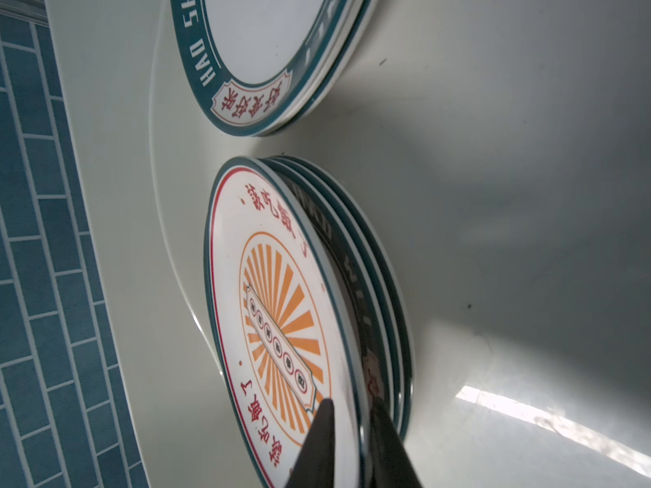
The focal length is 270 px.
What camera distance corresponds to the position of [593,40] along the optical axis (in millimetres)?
65

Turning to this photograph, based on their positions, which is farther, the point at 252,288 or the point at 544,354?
the point at 252,288

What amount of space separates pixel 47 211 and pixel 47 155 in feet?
0.30

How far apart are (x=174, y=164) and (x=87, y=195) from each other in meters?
0.06

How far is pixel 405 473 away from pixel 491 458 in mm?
67

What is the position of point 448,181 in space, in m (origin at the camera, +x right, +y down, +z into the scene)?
(0.044, -0.020, 0.096)

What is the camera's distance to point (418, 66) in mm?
98

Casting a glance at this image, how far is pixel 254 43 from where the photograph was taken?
6.00 inches

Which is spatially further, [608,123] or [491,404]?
[491,404]

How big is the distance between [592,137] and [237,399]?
22.7 cm

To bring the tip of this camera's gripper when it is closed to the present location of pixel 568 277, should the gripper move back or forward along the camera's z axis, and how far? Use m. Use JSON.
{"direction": "back", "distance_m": 0.017}

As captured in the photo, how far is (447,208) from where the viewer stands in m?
0.10

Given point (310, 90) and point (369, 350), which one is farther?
point (310, 90)

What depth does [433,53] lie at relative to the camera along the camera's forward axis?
0.09 m

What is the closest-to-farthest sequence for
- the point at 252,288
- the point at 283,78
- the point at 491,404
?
the point at 491,404, the point at 283,78, the point at 252,288

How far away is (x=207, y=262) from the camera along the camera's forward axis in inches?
7.69

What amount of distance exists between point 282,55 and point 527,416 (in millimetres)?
172

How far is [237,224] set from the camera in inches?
6.51

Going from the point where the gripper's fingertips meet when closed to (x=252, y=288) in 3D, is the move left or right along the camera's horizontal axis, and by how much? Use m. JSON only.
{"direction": "left", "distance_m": 0.051}

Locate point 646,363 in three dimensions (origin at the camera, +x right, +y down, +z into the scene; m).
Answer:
(0.085, 0.029, 0.064)

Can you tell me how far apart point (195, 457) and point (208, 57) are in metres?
0.28

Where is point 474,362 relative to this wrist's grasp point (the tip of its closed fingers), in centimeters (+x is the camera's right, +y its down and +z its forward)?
(5.1, -1.2, 0.8)

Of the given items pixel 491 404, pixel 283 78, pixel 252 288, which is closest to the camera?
pixel 491 404

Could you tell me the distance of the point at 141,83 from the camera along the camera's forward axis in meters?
0.21

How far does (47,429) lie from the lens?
52.2 cm

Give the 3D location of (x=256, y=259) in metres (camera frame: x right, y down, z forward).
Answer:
(-0.039, 0.009, 0.161)

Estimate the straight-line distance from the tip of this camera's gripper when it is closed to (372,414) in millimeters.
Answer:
15
